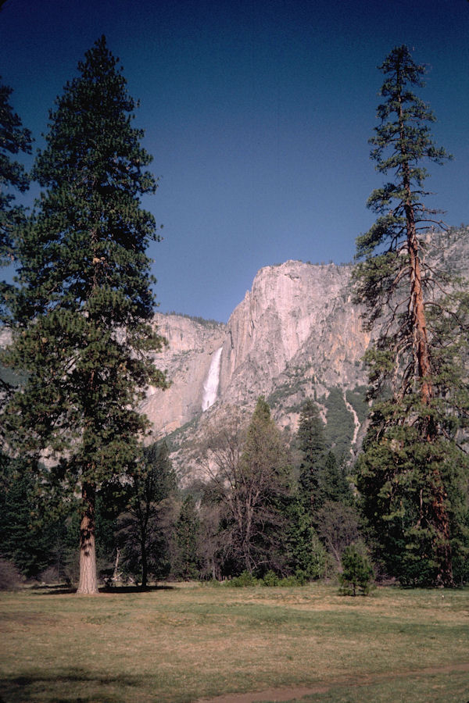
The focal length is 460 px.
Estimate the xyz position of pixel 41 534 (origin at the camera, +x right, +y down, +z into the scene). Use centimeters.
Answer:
(-2091, 1982, 4975)

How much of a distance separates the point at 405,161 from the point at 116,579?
4727 centimetres

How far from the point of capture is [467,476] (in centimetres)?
1479

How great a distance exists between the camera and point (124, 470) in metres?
15.1

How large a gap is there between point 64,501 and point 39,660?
8362mm

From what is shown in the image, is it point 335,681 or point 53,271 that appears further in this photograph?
point 53,271

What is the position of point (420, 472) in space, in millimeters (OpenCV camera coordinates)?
(6099, 3951, 15055)

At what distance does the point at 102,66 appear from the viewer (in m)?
17.7

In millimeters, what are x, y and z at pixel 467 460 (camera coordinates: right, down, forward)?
(7556, 3543, 14953)

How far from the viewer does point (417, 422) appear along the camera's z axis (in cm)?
1596

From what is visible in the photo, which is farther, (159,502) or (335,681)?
(159,502)

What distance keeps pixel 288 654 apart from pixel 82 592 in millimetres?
9835

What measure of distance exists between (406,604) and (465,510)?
4.33 m

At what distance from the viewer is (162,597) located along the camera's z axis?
1522 cm

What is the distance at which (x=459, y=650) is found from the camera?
7773 mm

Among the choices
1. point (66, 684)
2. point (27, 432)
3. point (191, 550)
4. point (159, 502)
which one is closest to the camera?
point (66, 684)

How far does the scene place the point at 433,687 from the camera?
18.5 ft

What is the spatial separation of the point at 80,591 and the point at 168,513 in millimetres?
21936

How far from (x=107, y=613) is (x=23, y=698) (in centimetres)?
647

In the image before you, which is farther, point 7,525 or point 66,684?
point 7,525

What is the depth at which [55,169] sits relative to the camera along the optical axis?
17078 millimetres

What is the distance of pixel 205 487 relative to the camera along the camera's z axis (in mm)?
26375

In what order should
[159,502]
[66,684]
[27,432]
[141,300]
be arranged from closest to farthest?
[66,684]
[27,432]
[141,300]
[159,502]
